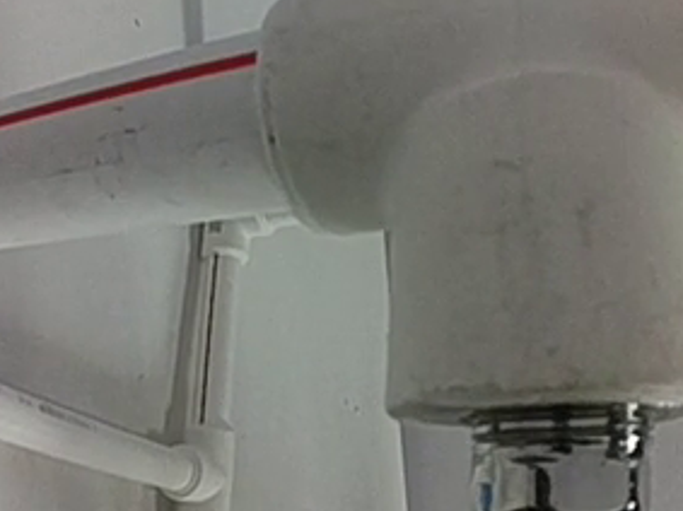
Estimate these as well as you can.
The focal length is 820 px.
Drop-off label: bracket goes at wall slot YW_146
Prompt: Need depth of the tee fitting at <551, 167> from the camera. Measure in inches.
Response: 3.0 in

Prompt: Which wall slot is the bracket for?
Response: Wall slot YW_146

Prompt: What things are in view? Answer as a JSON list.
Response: ["large white pipe", "large white pipe fitting", "thin white pipes", "small white pipe fittings", "shiny chrome part", "pale wall"]

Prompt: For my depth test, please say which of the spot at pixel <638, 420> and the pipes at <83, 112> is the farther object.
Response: the pipes at <83, 112>

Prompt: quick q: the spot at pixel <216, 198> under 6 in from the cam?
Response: yes

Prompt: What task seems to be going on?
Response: It looks like plumbing pipework is being inspected or worked on, though no action is clearly visible.

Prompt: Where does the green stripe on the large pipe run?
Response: The stripe is red, not green, and it runs lengthwise along the pipe's upper side.

